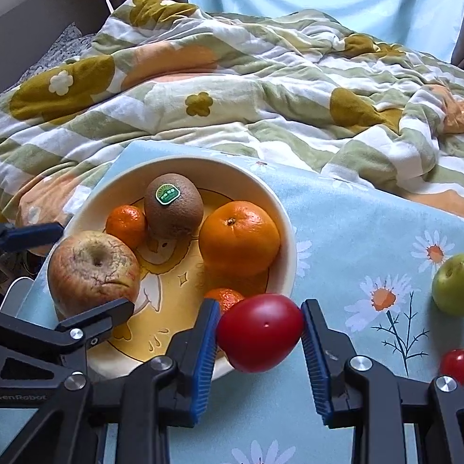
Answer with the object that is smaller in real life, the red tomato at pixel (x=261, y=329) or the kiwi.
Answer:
the red tomato
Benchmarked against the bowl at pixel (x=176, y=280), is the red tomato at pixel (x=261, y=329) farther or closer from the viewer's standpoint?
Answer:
closer
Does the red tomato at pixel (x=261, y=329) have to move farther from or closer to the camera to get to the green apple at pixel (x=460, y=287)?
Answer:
farther
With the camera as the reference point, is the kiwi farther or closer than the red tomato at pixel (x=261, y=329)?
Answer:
farther
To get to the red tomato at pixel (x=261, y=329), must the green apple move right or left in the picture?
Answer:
left
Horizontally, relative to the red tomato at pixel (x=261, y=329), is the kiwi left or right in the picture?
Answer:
left
